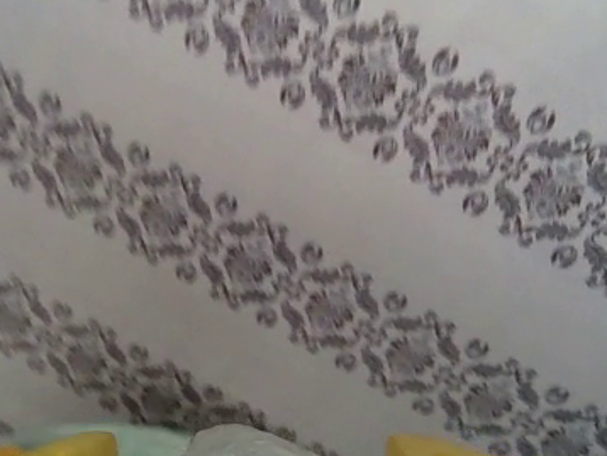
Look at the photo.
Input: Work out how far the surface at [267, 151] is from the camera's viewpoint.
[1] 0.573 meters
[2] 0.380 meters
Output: 2
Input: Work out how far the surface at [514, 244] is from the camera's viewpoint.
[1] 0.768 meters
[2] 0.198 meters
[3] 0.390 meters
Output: 3
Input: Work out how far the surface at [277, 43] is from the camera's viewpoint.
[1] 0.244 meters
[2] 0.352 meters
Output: 2
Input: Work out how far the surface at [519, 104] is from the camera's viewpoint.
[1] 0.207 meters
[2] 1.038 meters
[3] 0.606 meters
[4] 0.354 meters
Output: 4
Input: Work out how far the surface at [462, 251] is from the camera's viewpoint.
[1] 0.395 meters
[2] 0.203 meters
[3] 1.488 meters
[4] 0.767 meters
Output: 1
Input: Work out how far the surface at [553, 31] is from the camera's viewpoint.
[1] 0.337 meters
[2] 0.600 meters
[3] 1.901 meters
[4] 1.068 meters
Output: 1
